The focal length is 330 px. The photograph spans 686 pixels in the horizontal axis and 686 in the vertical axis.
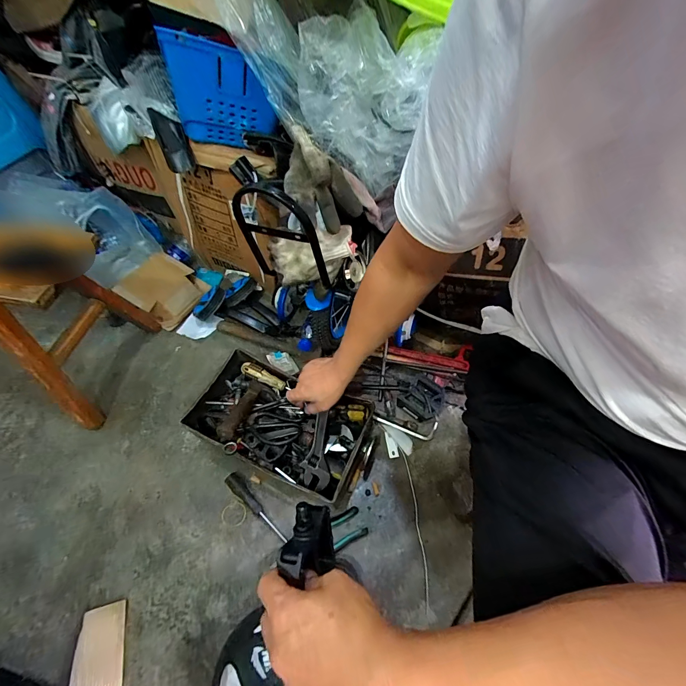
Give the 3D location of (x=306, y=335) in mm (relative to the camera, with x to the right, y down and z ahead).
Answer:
(-95, -18, 851)

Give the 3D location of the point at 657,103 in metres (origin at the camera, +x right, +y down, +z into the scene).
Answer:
(0.129, -0.098, 0.134)

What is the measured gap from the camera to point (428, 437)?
750mm

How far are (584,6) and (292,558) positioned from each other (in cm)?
40.5

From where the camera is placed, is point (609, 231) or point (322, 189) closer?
point (609, 231)

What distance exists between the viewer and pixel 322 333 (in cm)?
74.0

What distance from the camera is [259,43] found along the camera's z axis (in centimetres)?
51.3

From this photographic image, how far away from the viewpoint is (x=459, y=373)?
80.5 centimetres

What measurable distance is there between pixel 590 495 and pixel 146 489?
78.0 cm

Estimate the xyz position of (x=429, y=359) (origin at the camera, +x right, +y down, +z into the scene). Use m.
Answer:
(0.221, 0.043, 0.841)

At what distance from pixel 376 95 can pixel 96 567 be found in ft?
3.275

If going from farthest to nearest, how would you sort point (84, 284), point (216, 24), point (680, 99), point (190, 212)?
point (190, 212) → point (84, 284) → point (216, 24) → point (680, 99)

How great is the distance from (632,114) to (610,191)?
3.1 centimetres

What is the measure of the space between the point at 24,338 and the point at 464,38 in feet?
2.617

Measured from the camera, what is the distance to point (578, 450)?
0.284m

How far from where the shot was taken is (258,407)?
0.703m

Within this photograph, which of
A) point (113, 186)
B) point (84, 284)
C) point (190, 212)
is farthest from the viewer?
point (113, 186)

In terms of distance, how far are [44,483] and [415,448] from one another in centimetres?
83.3

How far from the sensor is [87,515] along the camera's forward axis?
2.230ft

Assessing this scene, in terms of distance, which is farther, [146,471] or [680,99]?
[146,471]

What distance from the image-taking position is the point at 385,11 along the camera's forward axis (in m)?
0.538

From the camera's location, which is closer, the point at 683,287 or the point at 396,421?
the point at 683,287

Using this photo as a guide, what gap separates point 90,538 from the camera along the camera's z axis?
0.655 meters
